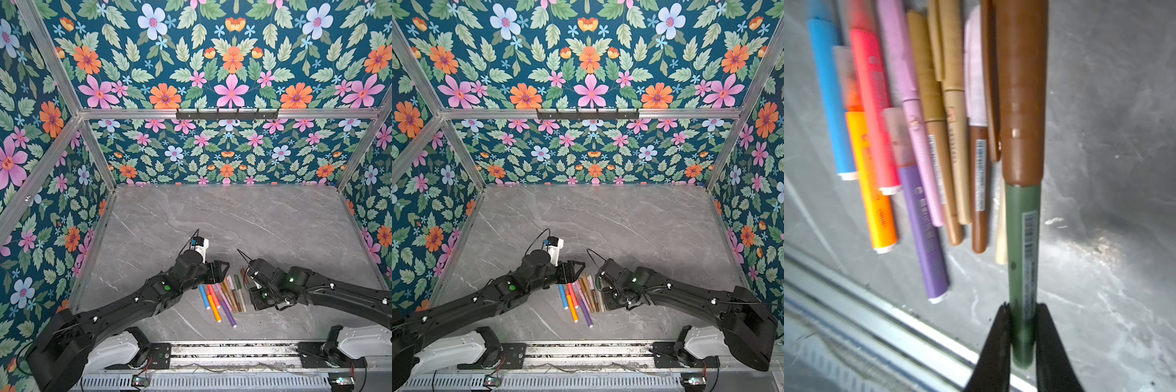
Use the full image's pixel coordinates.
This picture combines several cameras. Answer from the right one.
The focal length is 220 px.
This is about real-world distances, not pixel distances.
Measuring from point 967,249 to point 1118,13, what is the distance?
0.162 metres

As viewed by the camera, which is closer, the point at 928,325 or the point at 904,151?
the point at 904,151

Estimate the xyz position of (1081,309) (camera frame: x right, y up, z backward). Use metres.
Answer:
(0.070, -0.073, -0.142)

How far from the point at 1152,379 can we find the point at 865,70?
0.267 m

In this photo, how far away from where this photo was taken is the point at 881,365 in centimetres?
23.6

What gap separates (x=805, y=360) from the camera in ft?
0.927

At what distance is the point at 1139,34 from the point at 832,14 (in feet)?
0.631

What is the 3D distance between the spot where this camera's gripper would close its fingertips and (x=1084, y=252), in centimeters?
6.4

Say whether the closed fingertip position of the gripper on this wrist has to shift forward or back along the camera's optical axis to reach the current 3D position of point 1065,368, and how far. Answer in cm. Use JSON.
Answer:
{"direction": "back", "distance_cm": 3.4}

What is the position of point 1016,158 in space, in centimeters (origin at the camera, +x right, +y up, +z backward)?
(1.0, 1.0, -6.0)

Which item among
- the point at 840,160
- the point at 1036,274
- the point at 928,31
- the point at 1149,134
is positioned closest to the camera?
the point at 1036,274

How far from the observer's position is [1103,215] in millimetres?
122

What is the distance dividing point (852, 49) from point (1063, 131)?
0.461ft

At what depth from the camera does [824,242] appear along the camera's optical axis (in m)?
0.235

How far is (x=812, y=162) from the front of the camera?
0.704 feet

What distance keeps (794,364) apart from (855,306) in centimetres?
13.0

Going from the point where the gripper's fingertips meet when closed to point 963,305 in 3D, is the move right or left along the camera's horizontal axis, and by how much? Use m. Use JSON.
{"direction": "left", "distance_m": 0.028}

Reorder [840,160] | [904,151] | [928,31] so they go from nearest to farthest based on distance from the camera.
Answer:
[928,31]
[904,151]
[840,160]

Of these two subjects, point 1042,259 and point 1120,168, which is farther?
point 1042,259

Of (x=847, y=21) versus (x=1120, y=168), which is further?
(x=847, y=21)

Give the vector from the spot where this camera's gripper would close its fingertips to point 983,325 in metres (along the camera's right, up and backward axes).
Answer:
(-0.012, -0.049, -0.086)

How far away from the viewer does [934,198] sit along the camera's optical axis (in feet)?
0.520

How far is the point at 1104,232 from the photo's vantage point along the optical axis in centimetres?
12.4

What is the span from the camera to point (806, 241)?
24.5 centimetres

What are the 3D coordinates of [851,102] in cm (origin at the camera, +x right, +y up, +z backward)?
(-8.4, 5.9, -16.4)

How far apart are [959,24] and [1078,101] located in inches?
3.12

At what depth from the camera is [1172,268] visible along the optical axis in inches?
4.41
